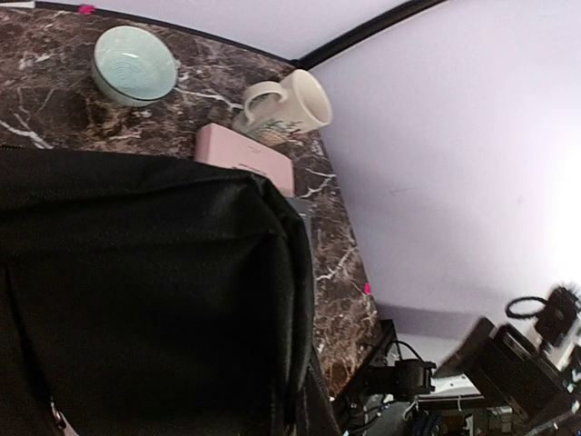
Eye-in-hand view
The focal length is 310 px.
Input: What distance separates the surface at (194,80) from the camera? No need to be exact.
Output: 18 inches
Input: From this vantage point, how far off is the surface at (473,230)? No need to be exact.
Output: 24 inches
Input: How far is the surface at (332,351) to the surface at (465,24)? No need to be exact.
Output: 30 inches
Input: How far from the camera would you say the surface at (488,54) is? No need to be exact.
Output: 21 inches
